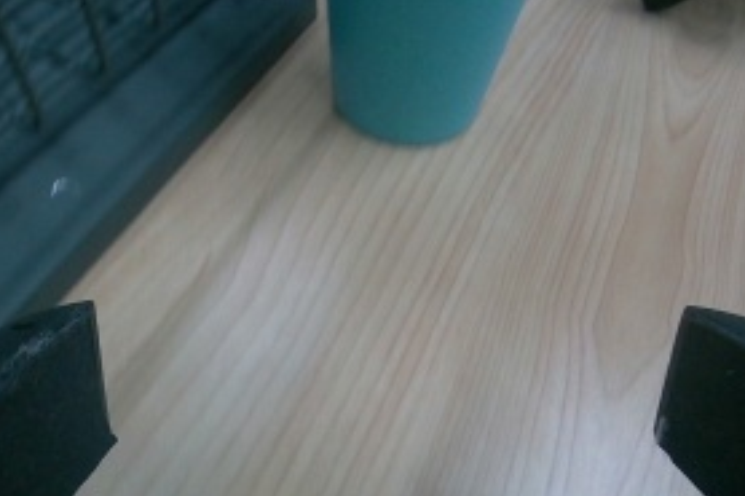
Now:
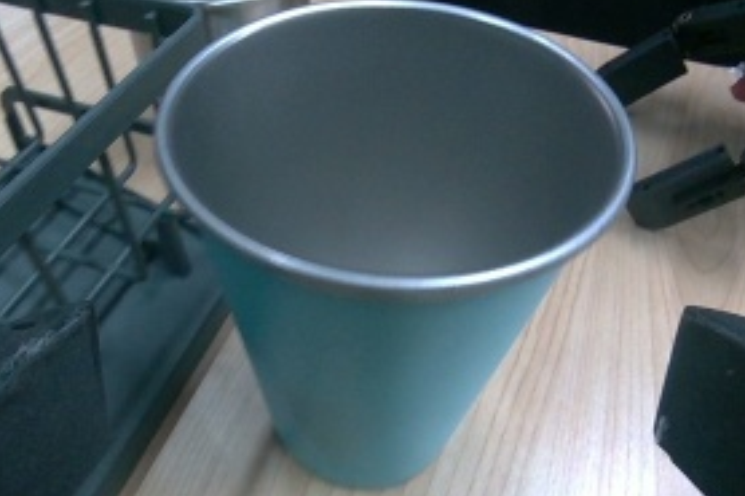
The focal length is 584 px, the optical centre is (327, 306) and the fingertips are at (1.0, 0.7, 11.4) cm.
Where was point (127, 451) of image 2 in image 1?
[210, 108]
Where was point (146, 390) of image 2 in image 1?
[236, 60]
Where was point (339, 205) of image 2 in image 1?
out of view
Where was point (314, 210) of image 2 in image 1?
out of view
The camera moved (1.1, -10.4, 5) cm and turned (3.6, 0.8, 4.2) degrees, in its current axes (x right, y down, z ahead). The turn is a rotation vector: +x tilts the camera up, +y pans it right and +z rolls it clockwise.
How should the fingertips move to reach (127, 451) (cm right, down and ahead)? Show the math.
Same point in image 1: (210, 108)
Lens distortion: small
Corrected for the turn = (210, 108) rotated by (-3.6, -0.8, -4.2) degrees = (191, 157)
Parallax in y = 157 - 451 = -294 px
Pixels from centre = 157 - 306 = -149 px
Depth = (focal length * move down - pixels from centre * move ahead) / parallax = (584 * (-10.4) - (-149) * 5) / (-294) = (-6073.6 - (-745)) / (-294) = -5328.6 / (-294) = 18.1 cm
Right of the camera = (x - centre x) * depth / focal length = (127 - 327) * 18.1 / 584 = -6.2 cm
Down from the camera = (y - centre y) * depth / focal length = (451 - 306) * 18.1 / 584 = 4.5 cm
From the fingertips = (right, down, depth) - fingertips = (-6.2, 4.5, 18.1) - (1.0, 0.7, 11.4) = (-7.2, 3.8, 6.7) cm
If I closed now, would that point be between the fingertips? no
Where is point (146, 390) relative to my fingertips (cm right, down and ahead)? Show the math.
Same point in image 1: (236, 60)
Lens distortion: small
Corrected for the turn = (236, 60) rotated by (-3.6, -0.8, -4.2) degrees = (214, 109)
Parallax in y = 109 - 390 = -281 px
Pixels from centre = 109 - 306 = -197 px
Depth = (focal length * move down - pixels from centre * move ahead) / parallax = (584 * (-10.4) - (-197) * 5) / (-281) = (-6073.6 - (-985)) / (-281) = -5088.6 / (-281) = 18.1 cm
Right of the camera = (x - centre x) * depth / focal length = (146 - 327) * 18.1 / 584 = -5.6 cm
Down from the camera = (y - centre y) * depth / focal length = (390 - 306) * 18.1 / 584 = 2.6 cm
From the fingertips = (right, down, depth) - fingertips = (-5.6, 2.6, 18.1) - (1.0, 0.7, 11.4) = (-6.6, 1.9, 6.7) cm
If I closed now, would that point be between the fingertips? no
